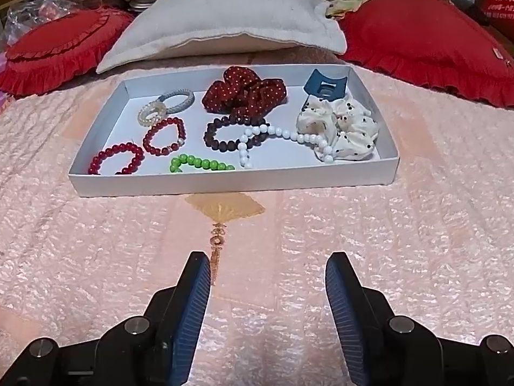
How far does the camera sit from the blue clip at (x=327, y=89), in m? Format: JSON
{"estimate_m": 0.433}

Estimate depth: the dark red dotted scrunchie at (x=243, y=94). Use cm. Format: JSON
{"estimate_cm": 40.0}

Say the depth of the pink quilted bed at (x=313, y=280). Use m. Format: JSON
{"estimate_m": 0.249}

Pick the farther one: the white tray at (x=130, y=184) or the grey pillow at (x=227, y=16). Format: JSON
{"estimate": "grey pillow"}

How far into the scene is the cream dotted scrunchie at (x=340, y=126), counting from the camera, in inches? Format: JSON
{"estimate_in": 13.6}

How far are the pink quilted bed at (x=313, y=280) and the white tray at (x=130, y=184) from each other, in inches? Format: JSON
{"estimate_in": 7.6}

